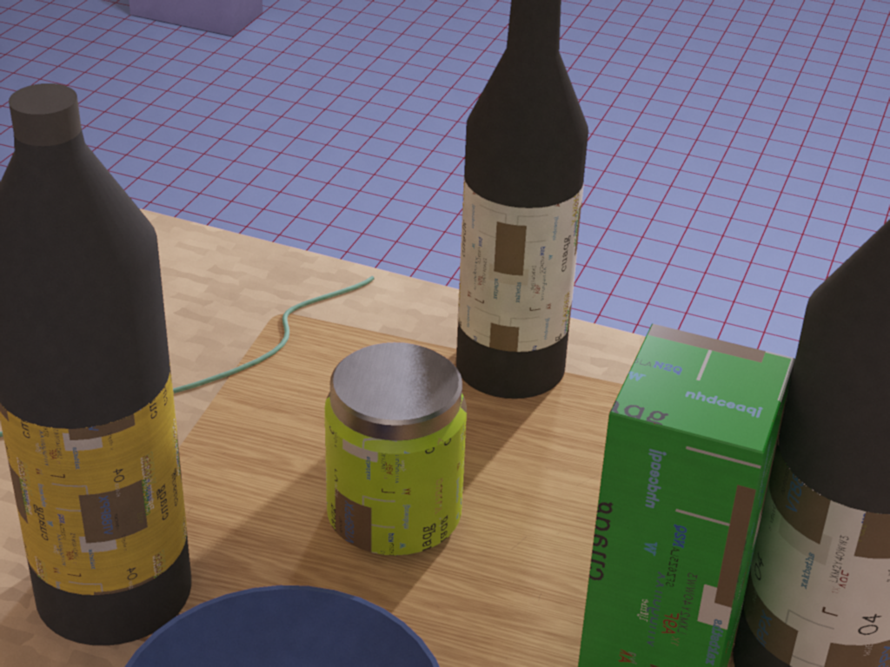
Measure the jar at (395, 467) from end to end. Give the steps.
True span ≈ 12.4 cm
Edges: (395, 342), (395, 554)
Apparent span = 554 - 342 = 212 px
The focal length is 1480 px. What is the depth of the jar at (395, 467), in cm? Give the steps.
Depth = focal length · true span / apparent span = 1480 · 12.4 / 212 = 86.6 cm
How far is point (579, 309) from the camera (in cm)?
223.9
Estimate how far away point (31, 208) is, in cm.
67.0
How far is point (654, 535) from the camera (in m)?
0.703
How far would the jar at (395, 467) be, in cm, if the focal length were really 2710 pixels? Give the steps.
Depth = focal length · true span / apparent span = 2710 · 12.4 / 212 = 158.5 cm
